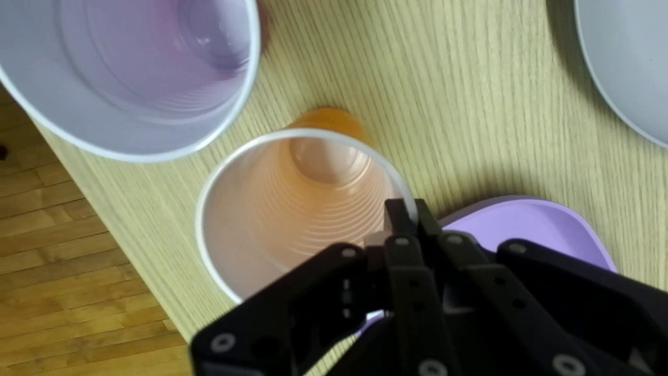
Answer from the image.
the orange cup at (334, 203) range from camera:
9.8 inches
the surface at (632, 225) depth estimate:
11.2 inches
closest to lens, the surface at (169, 199) or the surface at (415, 255):
the surface at (415, 255)
depth to the surface at (282, 119):
10.1 inches
more remote of the surface at (652, 122) and the surface at (75, 250):
the surface at (75, 250)
depth of the surface at (230, 94):
7.4 inches
the surface at (415, 255) distance from the orange cup at (334, 203):
5.2 inches
